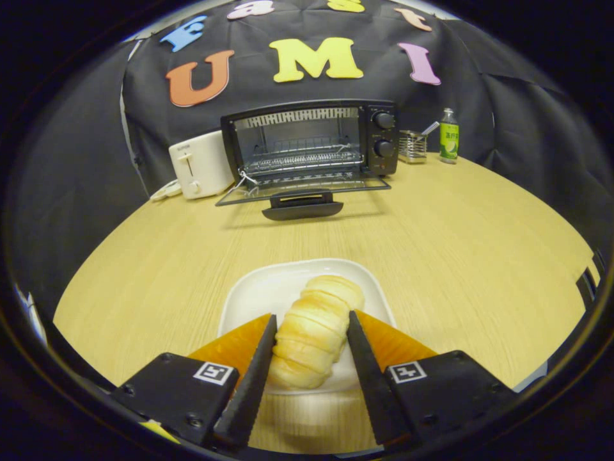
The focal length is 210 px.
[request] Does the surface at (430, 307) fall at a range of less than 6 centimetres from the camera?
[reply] no
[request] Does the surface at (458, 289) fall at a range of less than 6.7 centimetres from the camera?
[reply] no
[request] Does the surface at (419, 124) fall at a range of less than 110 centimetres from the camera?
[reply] yes
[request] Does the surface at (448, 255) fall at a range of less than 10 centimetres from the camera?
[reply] no
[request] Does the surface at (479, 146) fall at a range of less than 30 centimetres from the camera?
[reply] no
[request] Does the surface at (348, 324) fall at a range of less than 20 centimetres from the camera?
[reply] yes
